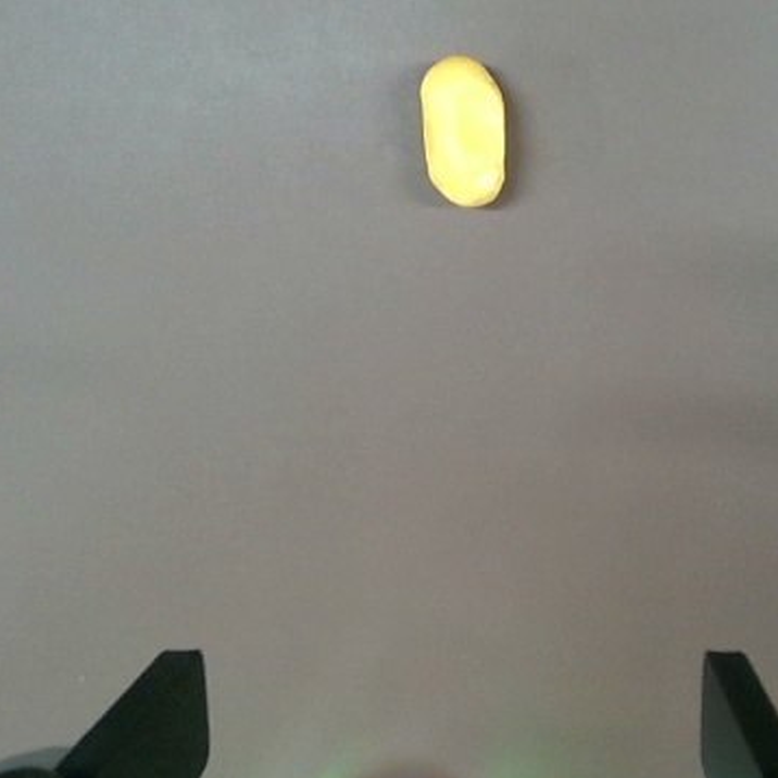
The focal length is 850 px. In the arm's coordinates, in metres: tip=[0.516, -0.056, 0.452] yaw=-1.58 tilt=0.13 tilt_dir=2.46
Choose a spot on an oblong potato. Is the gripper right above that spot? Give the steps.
Oblong potato: at (463, 131)
Where the gripper would land: (547, 352)
Gap right in the image ≈ -0.048 m
Gap up in the image ≈ 0.150 m
Image right, in the arm's axes = (cos(yaw), sin(yaw)) = (cos(-1.58), sin(-1.58)) = (-0.009, -1.000)
Image up, in the arm's axes = (-sin(yaw), cos(yaw)) = (1.000, -0.009)
Move = gap right × image right + gap up × image up = -0.048 × (-0.009, -1.000) + 0.150 × (1.000, -0.009) = (0.150, 0.047) m
New position = tip + move = (0.516, -0.056) + (0.150, 0.047) = (0.666, -0.009) m
Distance to move = √(0.150² + 0.047²) = 0.157 m
Lined up (within 0.02 m)? 0.157 ≥ 0.02, so no
